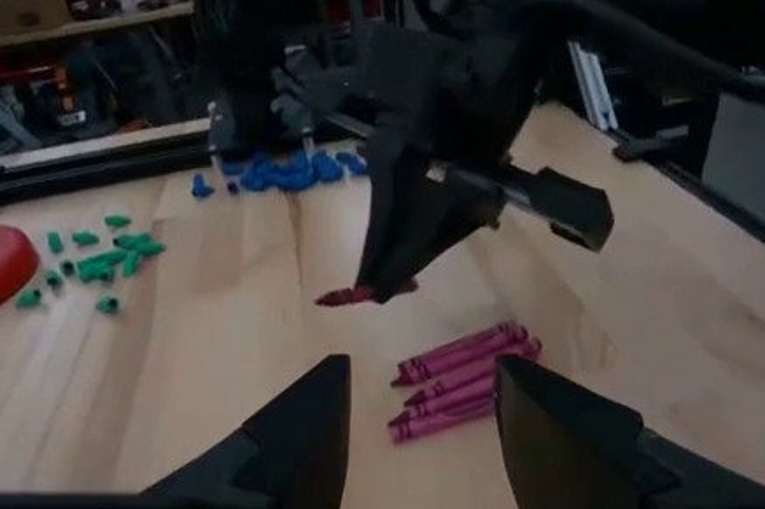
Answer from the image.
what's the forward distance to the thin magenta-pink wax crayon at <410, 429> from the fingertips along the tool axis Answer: around 6.5 inches
